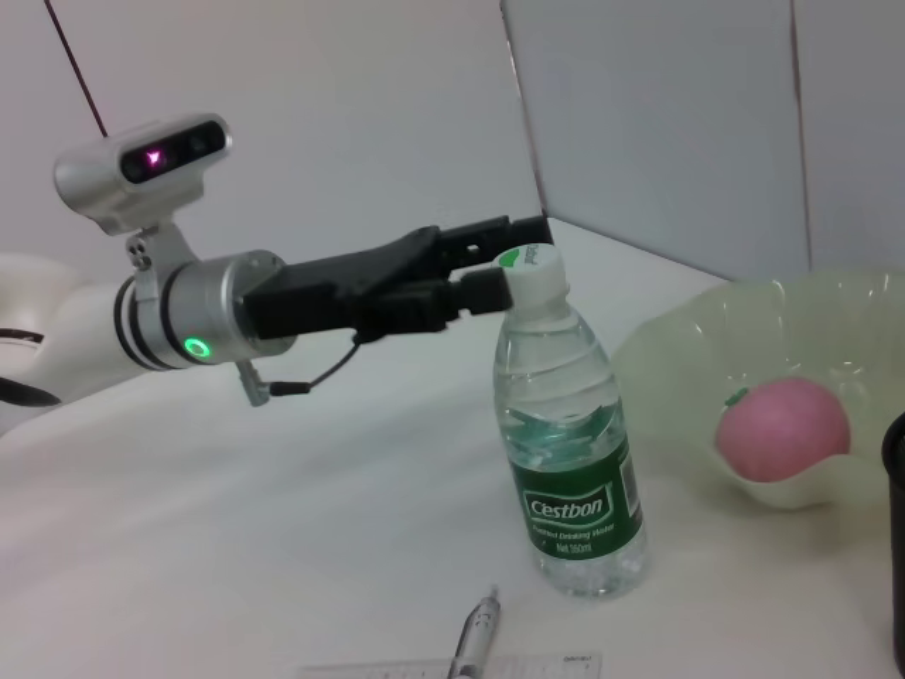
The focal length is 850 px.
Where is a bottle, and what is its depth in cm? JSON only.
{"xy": [573, 453], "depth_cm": 39.1}
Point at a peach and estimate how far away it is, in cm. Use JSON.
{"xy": [785, 425], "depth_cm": 43.3}
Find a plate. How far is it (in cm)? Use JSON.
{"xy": [679, 340], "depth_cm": 55.4}
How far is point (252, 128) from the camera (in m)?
0.84
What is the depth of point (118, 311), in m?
0.46
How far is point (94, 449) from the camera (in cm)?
72.8
